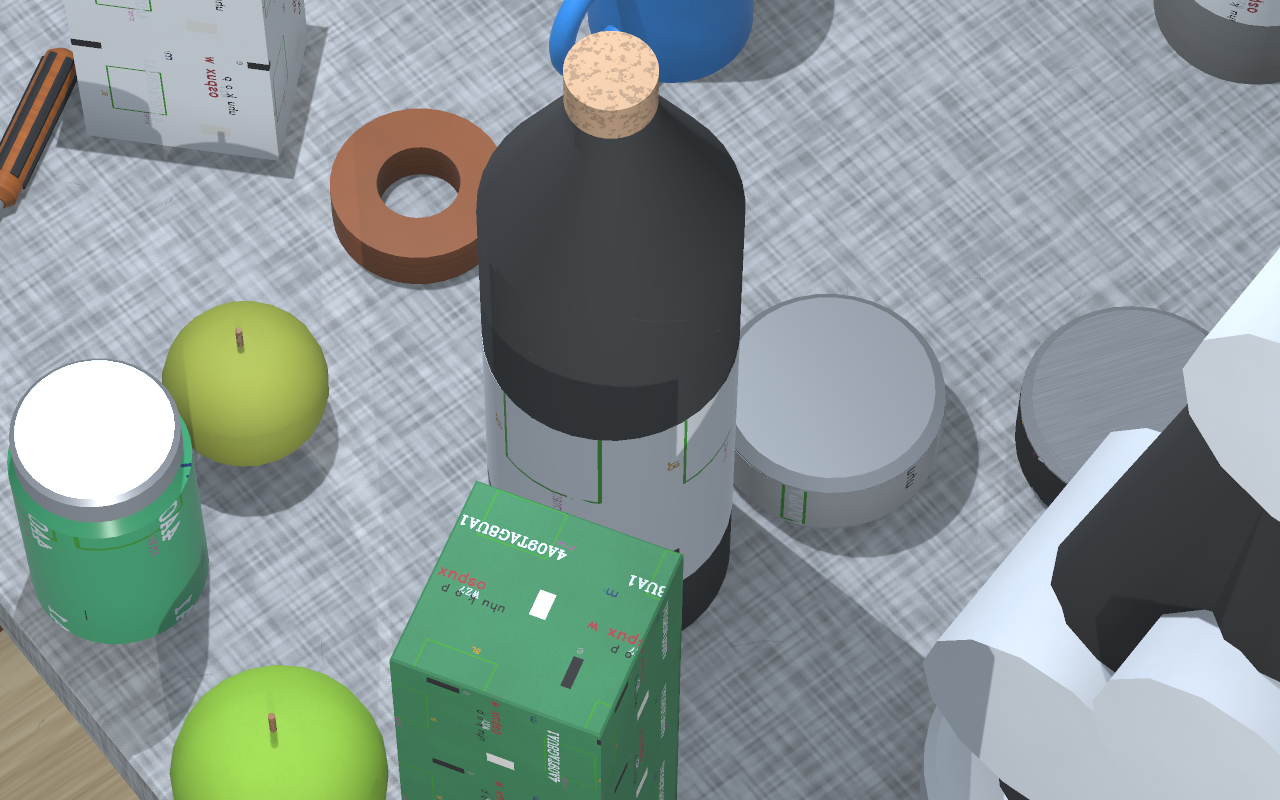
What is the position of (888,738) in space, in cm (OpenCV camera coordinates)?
(9.0, 12.2, 170.4)

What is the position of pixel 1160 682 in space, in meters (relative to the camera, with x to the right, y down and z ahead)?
(0.158, 0.086, 1.435)

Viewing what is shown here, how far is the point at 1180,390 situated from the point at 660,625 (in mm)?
314

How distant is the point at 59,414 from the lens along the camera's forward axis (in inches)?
64.86

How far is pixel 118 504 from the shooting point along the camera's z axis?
1.633m

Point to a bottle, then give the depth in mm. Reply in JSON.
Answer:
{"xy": [616, 311], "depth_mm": 1518}

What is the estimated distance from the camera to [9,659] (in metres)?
2.724

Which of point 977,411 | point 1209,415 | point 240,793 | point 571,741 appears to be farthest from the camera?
point 977,411

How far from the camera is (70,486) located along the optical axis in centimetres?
163.3

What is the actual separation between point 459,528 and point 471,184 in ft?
1.062

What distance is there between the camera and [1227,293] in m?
1.799

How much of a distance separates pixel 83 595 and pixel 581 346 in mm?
249

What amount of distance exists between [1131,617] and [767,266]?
0.359 meters

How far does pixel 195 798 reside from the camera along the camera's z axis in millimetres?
1631

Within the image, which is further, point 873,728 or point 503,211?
point 873,728

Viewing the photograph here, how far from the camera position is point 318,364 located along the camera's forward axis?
173.3 cm

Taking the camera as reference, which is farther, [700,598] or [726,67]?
[726,67]

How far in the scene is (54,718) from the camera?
2.705 metres
